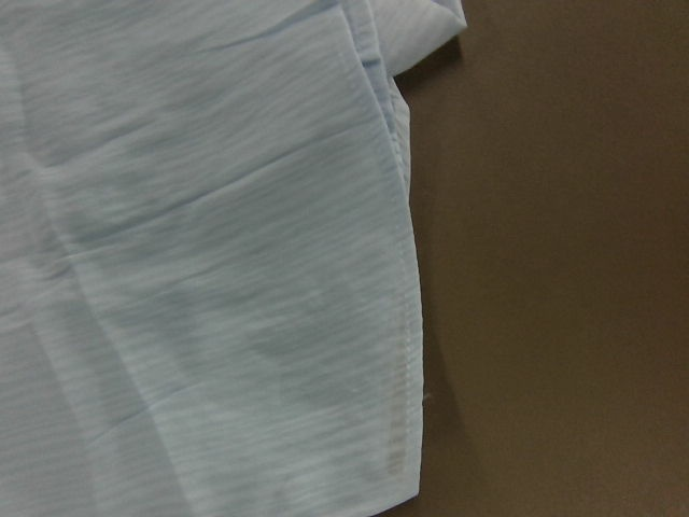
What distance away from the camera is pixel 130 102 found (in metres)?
0.227

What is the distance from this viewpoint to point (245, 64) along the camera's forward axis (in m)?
0.221

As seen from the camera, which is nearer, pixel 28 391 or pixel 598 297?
pixel 598 297

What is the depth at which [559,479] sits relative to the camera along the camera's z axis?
20.6cm

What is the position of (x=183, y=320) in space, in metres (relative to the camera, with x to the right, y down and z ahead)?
(-0.072, 0.028, 0.220)

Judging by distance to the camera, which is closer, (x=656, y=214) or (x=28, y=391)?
(x=656, y=214)

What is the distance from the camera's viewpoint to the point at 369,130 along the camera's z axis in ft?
0.686

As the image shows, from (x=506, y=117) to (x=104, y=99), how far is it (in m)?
0.180

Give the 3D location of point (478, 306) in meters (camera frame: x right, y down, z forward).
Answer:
(0.056, 0.021, 0.211)

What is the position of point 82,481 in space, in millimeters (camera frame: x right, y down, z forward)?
(-118, 101, 223)

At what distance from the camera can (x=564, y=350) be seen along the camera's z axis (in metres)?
0.206

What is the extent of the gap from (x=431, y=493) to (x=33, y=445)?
180mm

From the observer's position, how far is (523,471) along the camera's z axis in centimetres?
20.8

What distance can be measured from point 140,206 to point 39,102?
71mm

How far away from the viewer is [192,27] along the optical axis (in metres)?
0.225

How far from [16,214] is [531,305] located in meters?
0.236

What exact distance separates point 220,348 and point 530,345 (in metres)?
0.133

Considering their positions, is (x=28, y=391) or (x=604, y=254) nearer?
(x=604, y=254)

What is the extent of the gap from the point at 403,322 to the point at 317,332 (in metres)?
0.037

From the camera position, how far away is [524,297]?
209 mm

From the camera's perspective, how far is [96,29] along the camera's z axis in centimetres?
23.0
